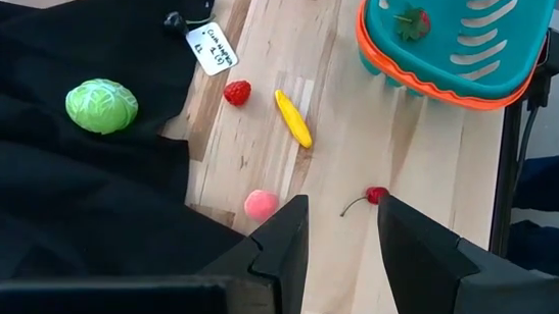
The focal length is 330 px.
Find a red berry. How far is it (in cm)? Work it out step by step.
Position in the image: (238, 90)
Edge pixels: (224, 93), (249, 93)
Size in pixels = 249 - 224 = 25 px
True size ≈ 2.5 cm
Depth = focal length × true size / size in pixels = 330 × 2.5 / 25 = 33.0 cm
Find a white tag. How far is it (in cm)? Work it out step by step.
Position in the image: (216, 54)
Edge pixels: (200, 28), (224, 69)
Size in pixels = √((224 - 200)² + (69 - 28)²) = 48 px
True size ≈ 5.0 cm
Depth = focal length × true size / size in pixels = 330 × 5.0 / 48 = 34.4 cm
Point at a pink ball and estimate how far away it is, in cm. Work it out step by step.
Position in the image: (261, 203)
Edge pixels: (253, 219), (267, 192)
Size in pixels = √((267 - 253)² + (219 - 192)²) = 30 px
True size ≈ 2.8 cm
Depth = focal length × true size / size in pixels = 330 × 2.8 / 30 = 30.8 cm
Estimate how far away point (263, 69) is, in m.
0.35
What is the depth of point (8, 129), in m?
0.27
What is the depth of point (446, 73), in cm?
28.3
